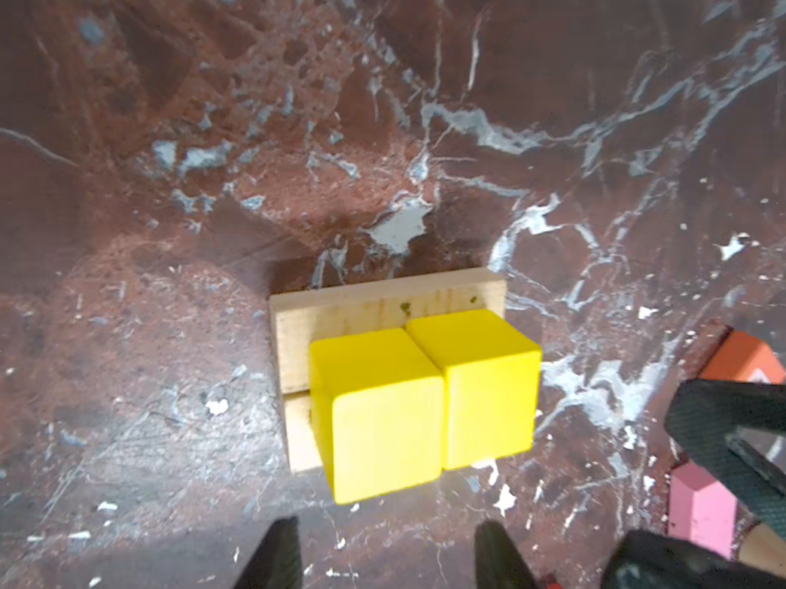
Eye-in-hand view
Along the tool's pointing axis, how far past the tip is the yellow cube at (490, 361)? Write numbers in words.
Answer: Five centimetres
Along the tool's pointing axis, how far past the tip is the tan plank at (379, 305)? Write numbers in words.
Answer: Seven centimetres
Along the tool's pointing axis, how far past the tip is the pink brick? Write numbers in words.
Answer: Eleven centimetres
Based on the wrist camera, what up or down move of the end effector aligns it with the tan plank at (379, 305)? Write numbers in words.
Answer: One centimetre up
In the wrist view, how should the gripper be shifted to sit in line with the yellow cube at (490, 361)? Write numbers in words.
Answer: Three centimetres to the right / one centimetre up
For alignment with the pink brick, what lateral step should the arm take? Write numbers in words.
Answer: Fifteen centimetres to the right
